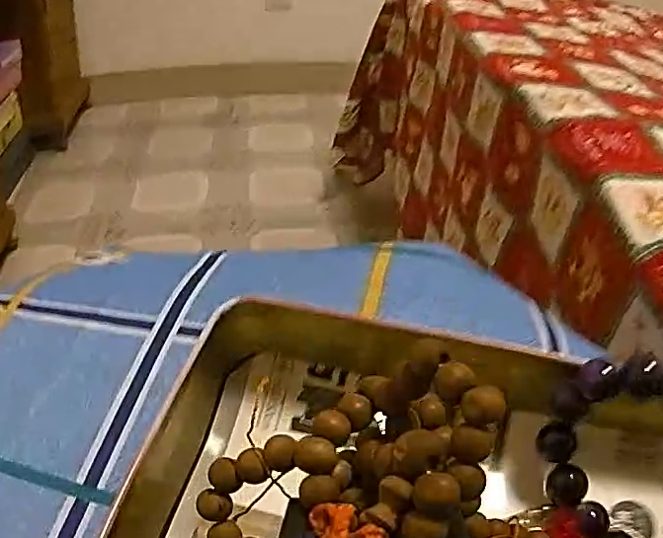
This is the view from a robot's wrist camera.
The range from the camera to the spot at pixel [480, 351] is 18cm.
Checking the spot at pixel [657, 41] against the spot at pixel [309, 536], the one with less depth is the spot at pixel [309, 536].
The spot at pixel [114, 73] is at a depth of 194cm.
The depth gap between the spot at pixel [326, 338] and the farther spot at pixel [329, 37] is 178cm.
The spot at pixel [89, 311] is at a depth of 25cm.
